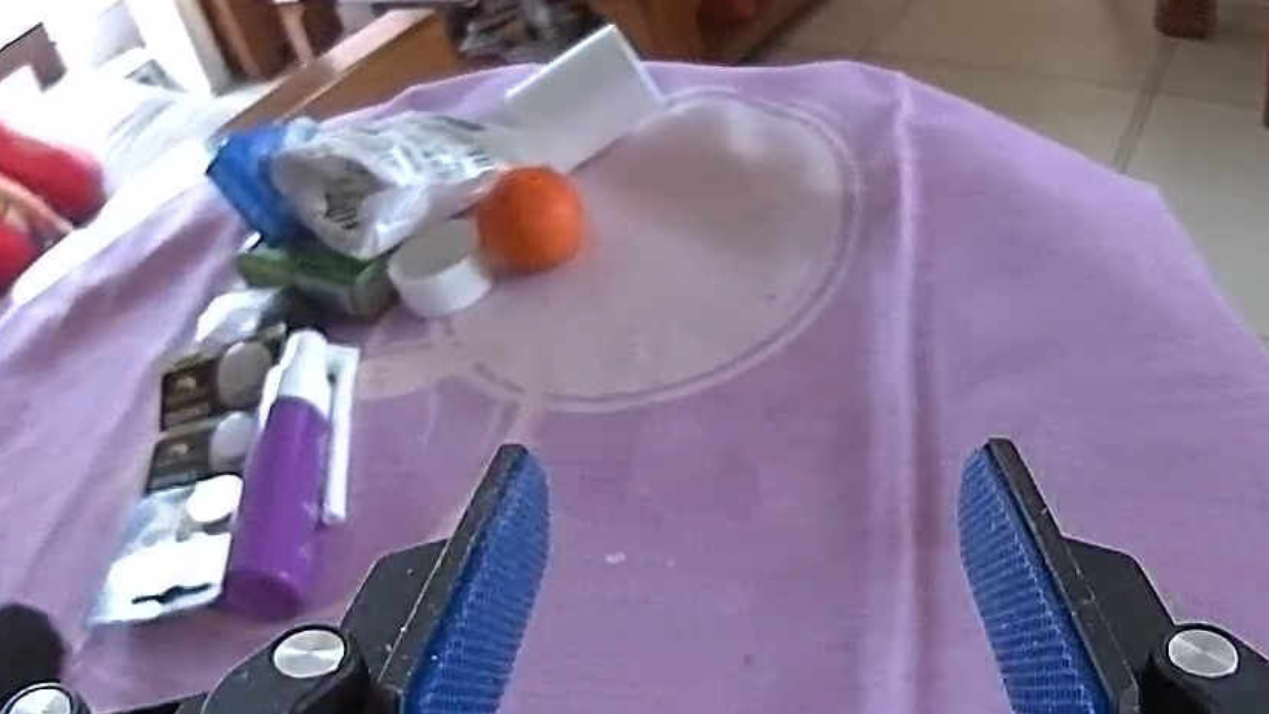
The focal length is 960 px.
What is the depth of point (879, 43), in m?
1.972
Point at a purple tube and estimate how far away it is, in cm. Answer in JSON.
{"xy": [272, 563], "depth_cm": 21.5}
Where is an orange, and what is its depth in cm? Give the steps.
Location: (528, 222)
Endpoints: (476, 228), (581, 211)
Apparent size = √((581 - 476)² + (228 - 211)²) = 106 px
Actual size ≈ 3.6 cm
Depth = focal length · actual size / apparent size = 960 · 3.6 / 106 = 32.6 cm
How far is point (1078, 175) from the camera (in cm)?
29.6
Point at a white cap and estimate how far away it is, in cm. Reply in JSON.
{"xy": [434, 272], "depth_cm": 30.7}
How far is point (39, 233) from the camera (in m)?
0.944
